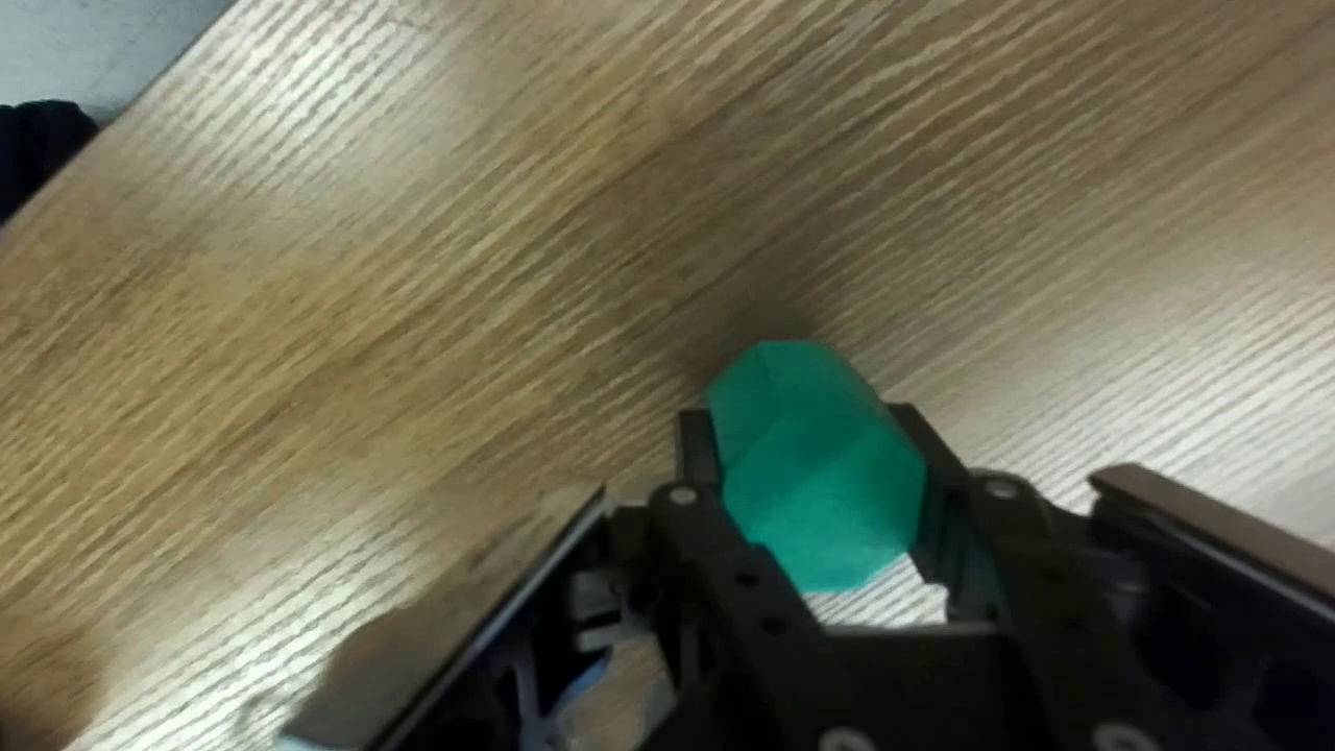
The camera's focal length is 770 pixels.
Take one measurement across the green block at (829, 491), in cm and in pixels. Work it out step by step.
Real size ≈ 5.4 cm
Edges: (737, 360), (882, 567)
Apparent size = √((882 − 737)² + (567 − 360)²) = 253 px
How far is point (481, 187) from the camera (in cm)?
17.1
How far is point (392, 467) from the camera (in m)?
0.196
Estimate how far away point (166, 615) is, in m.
0.210
